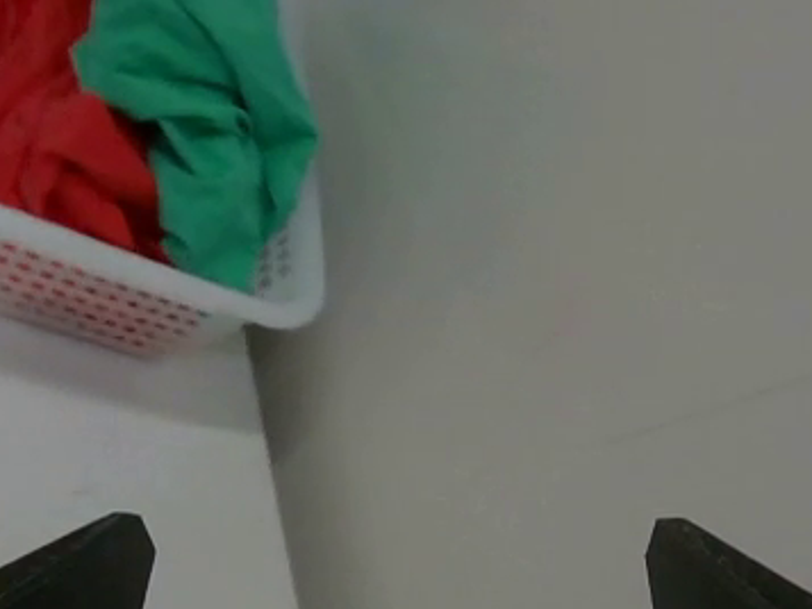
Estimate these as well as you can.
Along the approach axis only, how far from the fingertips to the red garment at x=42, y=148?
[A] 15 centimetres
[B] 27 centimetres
[B]
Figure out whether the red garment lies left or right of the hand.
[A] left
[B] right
[A]
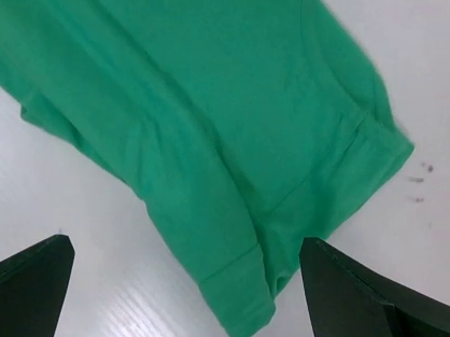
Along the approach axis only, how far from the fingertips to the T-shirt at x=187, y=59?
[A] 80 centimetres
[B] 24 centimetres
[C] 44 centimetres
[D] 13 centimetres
[D]
